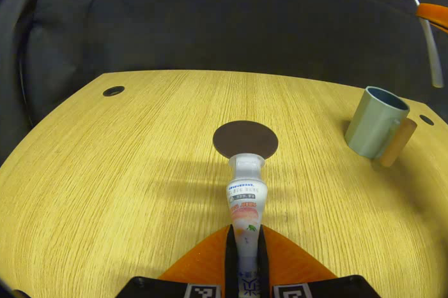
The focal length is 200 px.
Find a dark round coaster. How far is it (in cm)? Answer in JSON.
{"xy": [242, 136], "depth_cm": 32.0}
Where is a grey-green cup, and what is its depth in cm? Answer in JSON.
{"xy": [381, 110], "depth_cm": 24.0}
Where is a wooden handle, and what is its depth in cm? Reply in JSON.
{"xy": [407, 128], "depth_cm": 22.6}
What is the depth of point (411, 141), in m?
0.35
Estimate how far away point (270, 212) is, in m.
0.22
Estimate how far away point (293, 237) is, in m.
0.20
